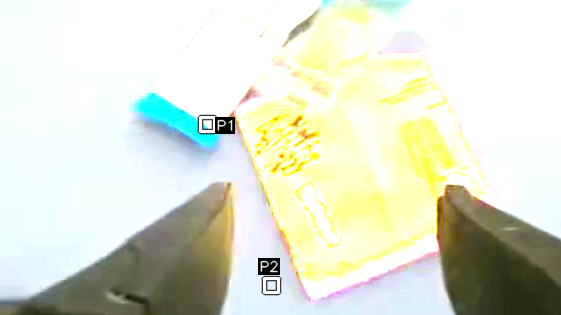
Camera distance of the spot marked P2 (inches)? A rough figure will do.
7 inches.
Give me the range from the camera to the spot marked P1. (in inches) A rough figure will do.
7 inches.
